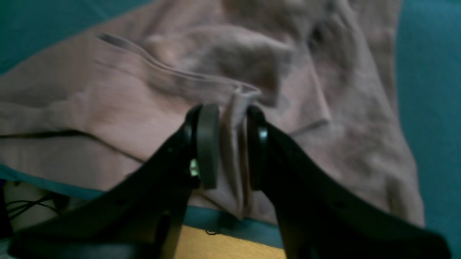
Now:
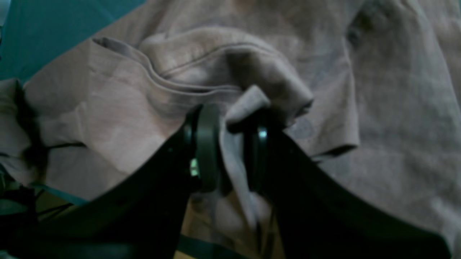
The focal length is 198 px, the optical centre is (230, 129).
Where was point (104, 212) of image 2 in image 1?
on the gripper
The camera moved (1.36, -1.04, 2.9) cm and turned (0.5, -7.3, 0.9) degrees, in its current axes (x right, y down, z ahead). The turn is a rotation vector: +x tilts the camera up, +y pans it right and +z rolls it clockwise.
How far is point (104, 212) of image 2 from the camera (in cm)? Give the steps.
In image 1: it moves with the camera, so can't triangulate
Depth ≈ 5.2 cm
